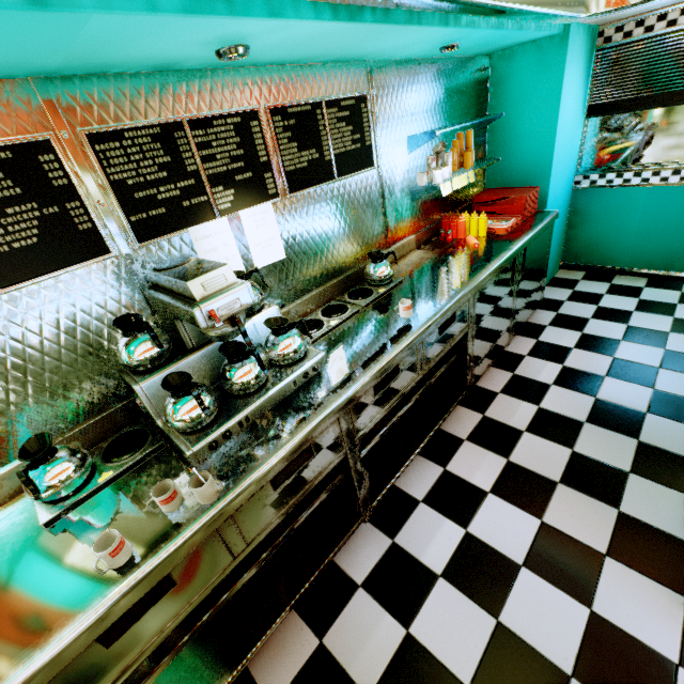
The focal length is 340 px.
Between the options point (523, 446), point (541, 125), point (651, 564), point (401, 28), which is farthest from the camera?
point (541, 125)

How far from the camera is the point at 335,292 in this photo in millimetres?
2701

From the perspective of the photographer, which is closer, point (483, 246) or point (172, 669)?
point (172, 669)

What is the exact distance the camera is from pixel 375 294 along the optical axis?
8.39 feet

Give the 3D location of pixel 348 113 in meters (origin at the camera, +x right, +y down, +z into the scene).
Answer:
(0.05, -1.60, 2.40)

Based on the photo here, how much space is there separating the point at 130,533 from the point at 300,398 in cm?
88

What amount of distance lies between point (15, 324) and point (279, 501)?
1.36 meters

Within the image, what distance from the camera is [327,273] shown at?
265 centimetres

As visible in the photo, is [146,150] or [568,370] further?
[568,370]

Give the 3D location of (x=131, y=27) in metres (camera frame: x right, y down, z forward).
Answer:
(-0.63, -0.94, 1.02)

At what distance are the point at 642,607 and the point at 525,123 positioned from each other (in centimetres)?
412

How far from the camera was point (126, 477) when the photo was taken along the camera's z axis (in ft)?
5.04

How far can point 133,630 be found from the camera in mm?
1212

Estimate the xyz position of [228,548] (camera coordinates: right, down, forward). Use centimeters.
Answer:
(-48, 88, 145)

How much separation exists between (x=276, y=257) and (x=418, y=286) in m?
1.11

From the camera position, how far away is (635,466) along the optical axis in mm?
2344

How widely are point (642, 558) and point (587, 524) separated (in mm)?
272

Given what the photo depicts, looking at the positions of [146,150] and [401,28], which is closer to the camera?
[146,150]

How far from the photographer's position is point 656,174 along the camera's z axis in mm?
3857

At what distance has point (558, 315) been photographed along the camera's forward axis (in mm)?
4016

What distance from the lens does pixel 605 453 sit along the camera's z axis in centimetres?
246

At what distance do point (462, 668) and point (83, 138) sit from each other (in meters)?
2.95

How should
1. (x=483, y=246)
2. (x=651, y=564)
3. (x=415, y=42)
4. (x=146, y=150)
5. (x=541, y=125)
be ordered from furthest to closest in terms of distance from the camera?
(x=541, y=125)
(x=483, y=246)
(x=415, y=42)
(x=651, y=564)
(x=146, y=150)
